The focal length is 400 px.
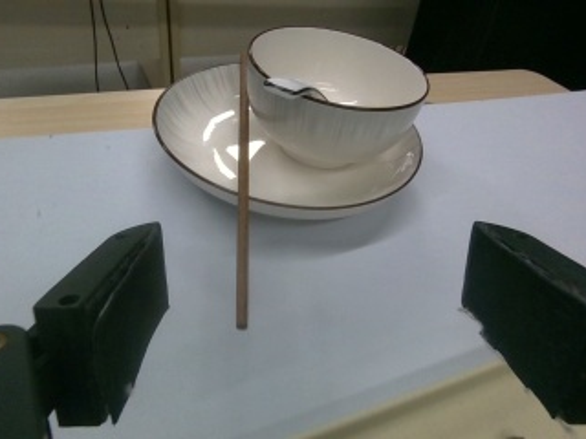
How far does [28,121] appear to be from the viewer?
311mm

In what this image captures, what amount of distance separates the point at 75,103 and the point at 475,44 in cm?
123.7

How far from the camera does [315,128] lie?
0.220 metres

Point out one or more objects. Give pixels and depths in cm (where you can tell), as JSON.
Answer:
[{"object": "plate", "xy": [191, 138], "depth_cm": 27.3}, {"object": "bowl", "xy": [347, 101]}, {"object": "chopstick", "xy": [242, 192], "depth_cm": 20.3}]

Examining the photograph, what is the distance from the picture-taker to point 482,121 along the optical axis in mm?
384

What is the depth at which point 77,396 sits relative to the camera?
63 millimetres

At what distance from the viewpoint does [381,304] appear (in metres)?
0.211

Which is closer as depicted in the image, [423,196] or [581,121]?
[423,196]

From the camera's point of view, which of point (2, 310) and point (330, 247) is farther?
point (330, 247)

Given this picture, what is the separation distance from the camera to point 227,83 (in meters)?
0.312

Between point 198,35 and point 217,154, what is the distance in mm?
1219

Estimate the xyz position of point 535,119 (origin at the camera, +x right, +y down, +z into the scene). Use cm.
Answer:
(24.2, -10.0, 40.4)

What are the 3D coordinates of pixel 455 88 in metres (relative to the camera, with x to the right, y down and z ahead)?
(0.197, -0.159, 0.490)

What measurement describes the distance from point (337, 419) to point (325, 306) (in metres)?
0.062

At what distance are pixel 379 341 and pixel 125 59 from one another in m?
1.333

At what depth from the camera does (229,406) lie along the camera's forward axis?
16.1cm

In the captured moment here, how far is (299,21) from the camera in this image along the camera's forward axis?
1.418m

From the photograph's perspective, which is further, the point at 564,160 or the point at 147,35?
the point at 147,35
